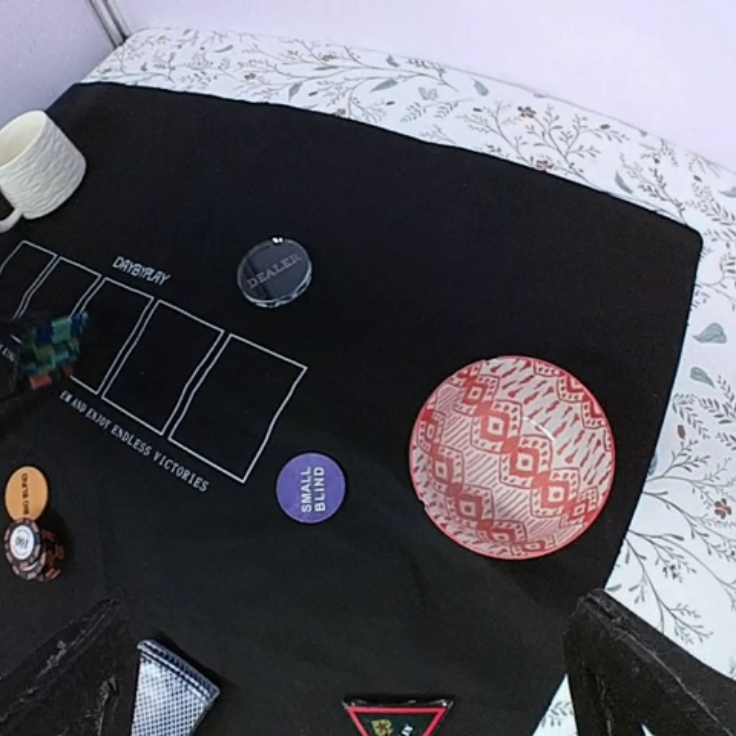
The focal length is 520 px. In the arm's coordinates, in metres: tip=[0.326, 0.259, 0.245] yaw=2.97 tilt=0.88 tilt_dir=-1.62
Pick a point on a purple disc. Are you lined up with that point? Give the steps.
Purple disc: pixel (313, 479)
Going straight down, the gripper lands at: (411, 602)
Error right in the image ≈ -0.060 m
Error up in the image ≈ 0.084 m
Image right, in the arm's axes = (cos(yaw), sin(yaw)) = (cos(2.97), sin(2.97)) = (-0.985, 0.171)
Image up, in the arm's axes = (-sin(yaw), cos(yaw)) = (-0.171, -0.985)
Move = error right · image right + error up · image up = -0.060 · (-0.985, 0.171) + 0.084 · (-0.171, -0.985) = (0.045, -0.093) m
Goal = tip + move = (0.326, 0.259) + (0.045, -0.093) = (0.371, 0.166) m
Length of the move = √(0.045² + (-0.093)²) = 0.103 m
Lined up (within 0.02 m)? 0.103 ≥ 0.02, so no
